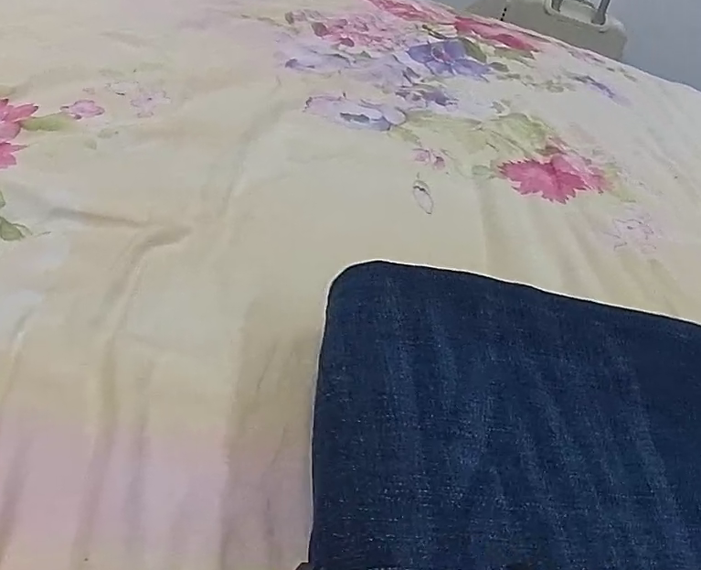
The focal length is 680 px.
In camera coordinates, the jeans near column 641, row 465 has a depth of 23.7 cm.
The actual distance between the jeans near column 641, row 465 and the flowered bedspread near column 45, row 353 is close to 25.5 cm.
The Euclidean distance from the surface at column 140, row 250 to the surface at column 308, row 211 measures 10.6 cm.
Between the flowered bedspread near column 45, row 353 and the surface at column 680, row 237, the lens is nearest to the flowered bedspread near column 45, row 353.
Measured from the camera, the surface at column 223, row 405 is 27.9 cm away.
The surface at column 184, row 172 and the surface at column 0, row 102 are 18.3 cm apart.
